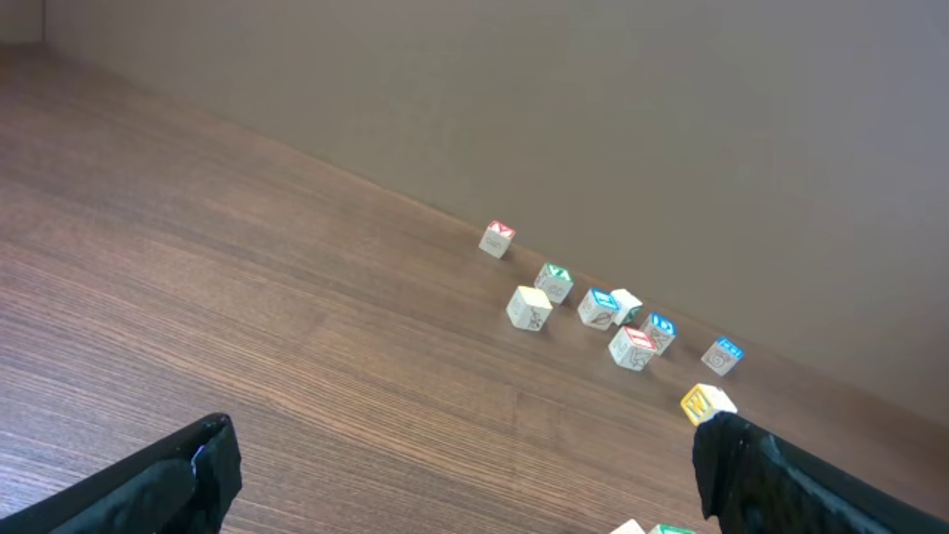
[request] A scan reads the image's pixels row by row starting from the top. Which does it reach first, the pale cube at <528, 306> or the yellow-faced cube at <706, 401>?
[reply] the pale cube
[request] In a pixel editor, which arrow, right or left, would you hold to drag a marker placed on the pale cube at <528, 306> over to the yellow-faced cube at <706, 401>?
[reply] right
[request] Is the x-value of the yellow-faced cube at <706, 401> larger than that of the pale cube at <528, 306> in the image?
[reply] yes
